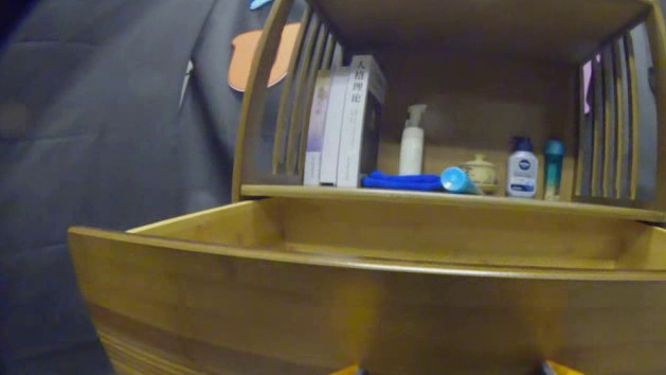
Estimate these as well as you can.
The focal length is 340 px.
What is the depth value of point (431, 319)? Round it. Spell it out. five inches
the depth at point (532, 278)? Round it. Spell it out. four inches
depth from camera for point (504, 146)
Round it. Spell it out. twenty-five inches
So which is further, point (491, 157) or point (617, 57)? point (491, 157)
